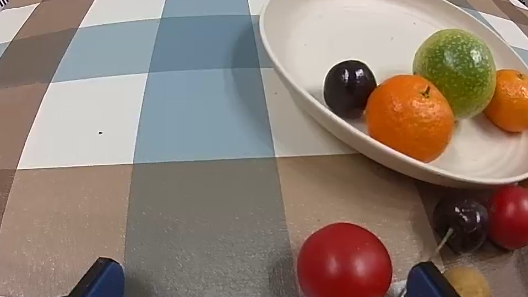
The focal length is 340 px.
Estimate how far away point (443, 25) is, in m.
0.236
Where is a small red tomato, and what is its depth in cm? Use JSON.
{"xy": [345, 267], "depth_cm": 10.0}
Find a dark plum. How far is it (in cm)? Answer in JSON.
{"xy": [464, 215], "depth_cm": 12.1}
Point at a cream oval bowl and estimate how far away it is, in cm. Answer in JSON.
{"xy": [330, 19], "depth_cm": 22.8}
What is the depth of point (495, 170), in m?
0.156
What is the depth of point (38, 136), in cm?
15.5
